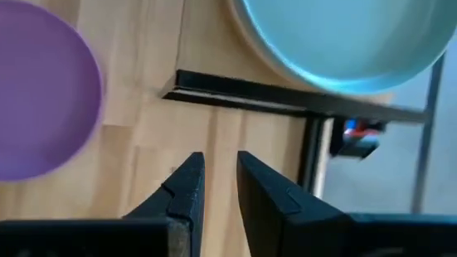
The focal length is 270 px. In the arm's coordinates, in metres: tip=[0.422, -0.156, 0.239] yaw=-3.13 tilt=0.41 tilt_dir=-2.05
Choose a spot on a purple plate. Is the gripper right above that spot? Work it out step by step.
Purple plate: at (5, 88)
Spot straight below the gripper: (166, 131)
Offset right in the image ≈ -0.185 m
Offset up in the image ≈ 0.052 m
Image right, in the arm's axes = (cos(yaw), sin(yaw)) = (cos(-3.13), sin(-3.13)) = (-1.000, -0.012)
Image up, in the arm's axes = (-sin(yaw), cos(yaw)) = (0.012, -1.000)
Move = offset right × image right + offset up × image up = -0.185 × (-1.000, -0.012) + 0.052 × (0.012, -1.000) = (0.186, -0.050) m
Target = tip + move = (0.422, -0.156) + (0.186, -0.050) = (0.608, -0.206) m
Distance to move = √(0.186² + (-0.050)²) = 0.193 m
Lined up (within 0.02 m)? 0.193 ≥ 0.02, so no
